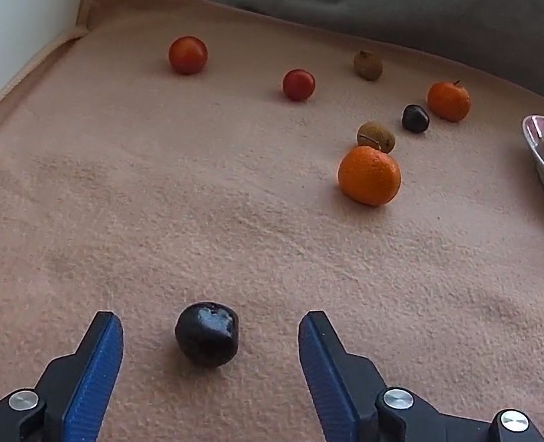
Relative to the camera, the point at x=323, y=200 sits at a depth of 233 mm.
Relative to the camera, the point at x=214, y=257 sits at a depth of 188 mm.
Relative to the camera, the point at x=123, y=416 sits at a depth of 128 mm.
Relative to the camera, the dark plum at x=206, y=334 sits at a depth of 142 mm.
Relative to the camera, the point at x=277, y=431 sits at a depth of 138 mm.
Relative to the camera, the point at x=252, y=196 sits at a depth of 221 mm.
